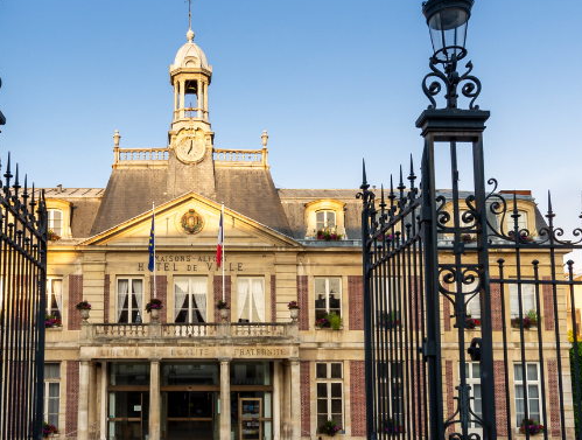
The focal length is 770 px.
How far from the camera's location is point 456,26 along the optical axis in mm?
6175

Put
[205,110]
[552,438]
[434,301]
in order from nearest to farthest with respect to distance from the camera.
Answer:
1. [434,301]
2. [552,438]
3. [205,110]

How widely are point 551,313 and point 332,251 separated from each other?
22.3ft

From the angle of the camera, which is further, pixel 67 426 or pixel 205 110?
pixel 205 110

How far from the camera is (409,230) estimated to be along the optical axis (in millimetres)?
6316

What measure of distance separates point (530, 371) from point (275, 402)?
25.3 feet

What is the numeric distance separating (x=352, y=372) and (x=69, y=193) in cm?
1205

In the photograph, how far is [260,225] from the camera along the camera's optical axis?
985 inches

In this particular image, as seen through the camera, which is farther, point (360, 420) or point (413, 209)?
point (360, 420)

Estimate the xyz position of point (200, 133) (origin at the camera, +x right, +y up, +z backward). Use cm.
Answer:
(-324, 305, -2741)

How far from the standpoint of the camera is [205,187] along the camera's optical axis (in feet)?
88.3

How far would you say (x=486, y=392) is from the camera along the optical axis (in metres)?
5.47

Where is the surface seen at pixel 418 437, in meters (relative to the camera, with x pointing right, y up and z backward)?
(0.96, -1.66, -6.04)

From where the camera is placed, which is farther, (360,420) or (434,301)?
(360,420)

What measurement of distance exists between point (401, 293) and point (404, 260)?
0.26 meters

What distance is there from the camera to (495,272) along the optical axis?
20534 mm

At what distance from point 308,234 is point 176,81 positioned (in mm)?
7118

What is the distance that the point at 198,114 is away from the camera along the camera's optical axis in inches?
1086

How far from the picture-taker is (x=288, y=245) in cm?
2512

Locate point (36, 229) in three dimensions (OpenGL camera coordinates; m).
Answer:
(-2.24, -0.08, -6.61)

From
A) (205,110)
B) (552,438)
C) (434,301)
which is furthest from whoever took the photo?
(205,110)

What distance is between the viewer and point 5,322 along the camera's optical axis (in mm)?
5880

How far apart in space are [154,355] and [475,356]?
18.5m
